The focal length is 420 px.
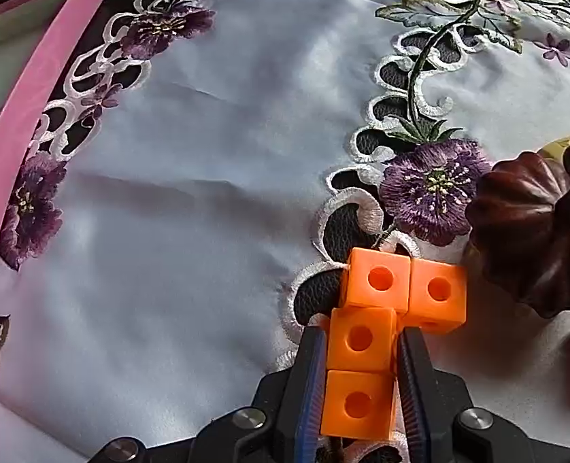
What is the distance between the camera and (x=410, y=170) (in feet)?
0.55

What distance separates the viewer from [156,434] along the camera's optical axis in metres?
0.12

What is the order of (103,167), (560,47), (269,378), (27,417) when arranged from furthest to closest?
(560,47)
(103,167)
(27,417)
(269,378)

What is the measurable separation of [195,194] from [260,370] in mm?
76

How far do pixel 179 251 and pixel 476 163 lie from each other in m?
0.13

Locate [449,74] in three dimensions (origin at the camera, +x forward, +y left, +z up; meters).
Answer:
(0.197, -0.084, 0.084)

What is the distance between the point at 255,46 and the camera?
0.705ft

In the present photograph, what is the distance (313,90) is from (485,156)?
88 mm

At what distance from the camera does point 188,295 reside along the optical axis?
150 millimetres

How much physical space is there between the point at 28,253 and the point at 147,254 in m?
0.06

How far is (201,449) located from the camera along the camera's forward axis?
0.231ft

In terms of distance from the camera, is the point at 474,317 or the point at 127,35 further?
the point at 127,35

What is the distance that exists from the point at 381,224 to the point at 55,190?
5.82 inches

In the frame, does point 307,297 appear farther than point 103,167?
No

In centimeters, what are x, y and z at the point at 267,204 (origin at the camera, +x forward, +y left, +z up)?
(16.4, 0.7, 1.0)

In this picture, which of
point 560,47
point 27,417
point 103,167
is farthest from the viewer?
point 560,47

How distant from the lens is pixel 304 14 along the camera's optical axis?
0.23 m

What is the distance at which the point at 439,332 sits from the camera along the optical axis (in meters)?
0.13

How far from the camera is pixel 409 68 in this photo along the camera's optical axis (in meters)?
0.20

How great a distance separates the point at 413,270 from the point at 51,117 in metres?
0.20

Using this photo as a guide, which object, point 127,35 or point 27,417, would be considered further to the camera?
point 127,35

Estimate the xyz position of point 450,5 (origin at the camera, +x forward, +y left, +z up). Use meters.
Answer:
(0.230, -0.103, 0.150)

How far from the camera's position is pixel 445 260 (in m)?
0.15
